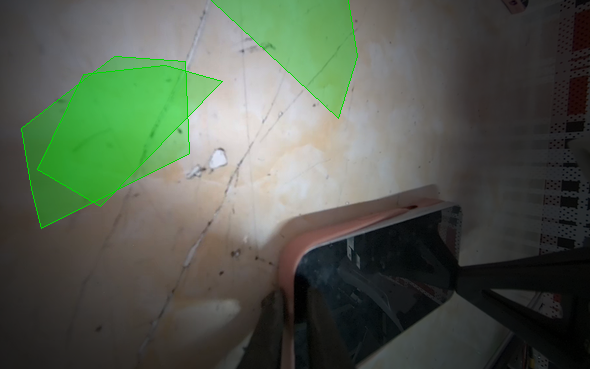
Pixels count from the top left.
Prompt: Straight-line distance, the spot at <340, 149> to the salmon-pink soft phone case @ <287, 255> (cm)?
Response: Just about 5.6 centimetres.

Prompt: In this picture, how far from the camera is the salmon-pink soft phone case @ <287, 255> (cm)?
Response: Its depth is about 9.8 centimetres.

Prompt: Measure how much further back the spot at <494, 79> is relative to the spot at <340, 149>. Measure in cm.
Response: That's about 11.7 centimetres.

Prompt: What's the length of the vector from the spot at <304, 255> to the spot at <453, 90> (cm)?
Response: ~18.5 centimetres

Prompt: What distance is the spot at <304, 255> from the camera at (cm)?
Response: Approximately 9.4 centimetres.

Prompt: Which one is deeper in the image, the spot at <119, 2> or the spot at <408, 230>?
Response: It would be the spot at <408, 230>.

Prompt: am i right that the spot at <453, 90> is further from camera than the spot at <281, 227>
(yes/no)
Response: Yes.

